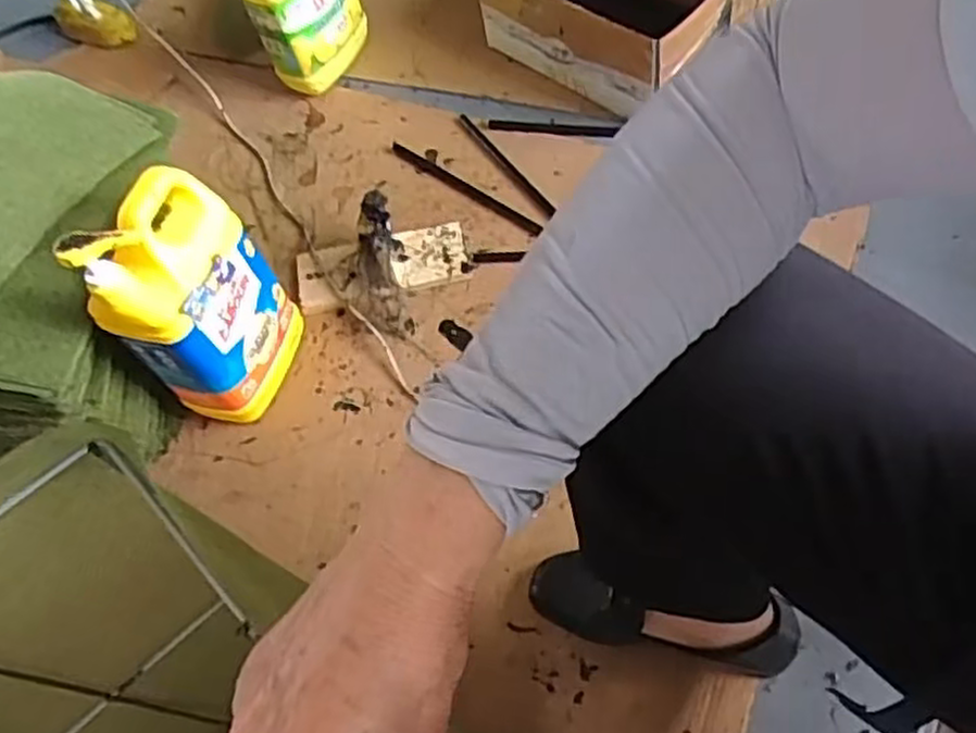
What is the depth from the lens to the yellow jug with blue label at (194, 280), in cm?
76.8
